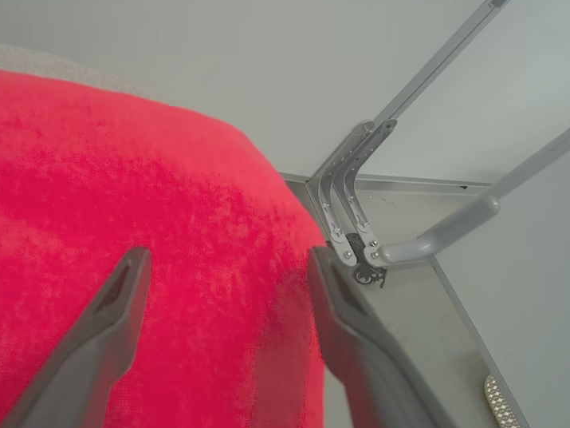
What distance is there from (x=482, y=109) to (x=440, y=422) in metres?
0.797

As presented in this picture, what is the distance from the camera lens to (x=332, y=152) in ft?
2.696

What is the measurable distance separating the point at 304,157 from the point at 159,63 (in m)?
0.366

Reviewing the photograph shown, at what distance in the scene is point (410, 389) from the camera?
71 mm

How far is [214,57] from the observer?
54.0 cm

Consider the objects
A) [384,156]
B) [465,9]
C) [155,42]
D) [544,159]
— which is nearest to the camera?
[155,42]

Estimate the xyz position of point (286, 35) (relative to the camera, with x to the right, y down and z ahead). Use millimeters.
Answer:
(0, -245, 553)

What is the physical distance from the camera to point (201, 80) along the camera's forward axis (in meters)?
0.564

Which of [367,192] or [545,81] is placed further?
[367,192]

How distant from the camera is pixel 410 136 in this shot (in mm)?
835

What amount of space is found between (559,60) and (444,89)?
161 millimetres

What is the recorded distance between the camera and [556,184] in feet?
2.322

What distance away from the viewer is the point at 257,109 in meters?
0.651

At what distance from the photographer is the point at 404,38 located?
632mm

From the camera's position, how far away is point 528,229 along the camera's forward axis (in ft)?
2.406

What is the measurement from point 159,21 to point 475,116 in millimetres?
586

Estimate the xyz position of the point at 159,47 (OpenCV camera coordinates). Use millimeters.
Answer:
(-163, -217, 498)

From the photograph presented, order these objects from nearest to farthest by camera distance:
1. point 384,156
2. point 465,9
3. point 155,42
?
point 155,42, point 465,9, point 384,156

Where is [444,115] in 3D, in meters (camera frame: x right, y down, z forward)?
(0.288, -0.181, 0.783)

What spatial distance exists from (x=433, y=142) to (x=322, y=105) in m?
0.284

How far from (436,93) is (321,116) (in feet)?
0.675

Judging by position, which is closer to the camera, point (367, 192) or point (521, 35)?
point (521, 35)

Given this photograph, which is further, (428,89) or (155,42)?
(428,89)
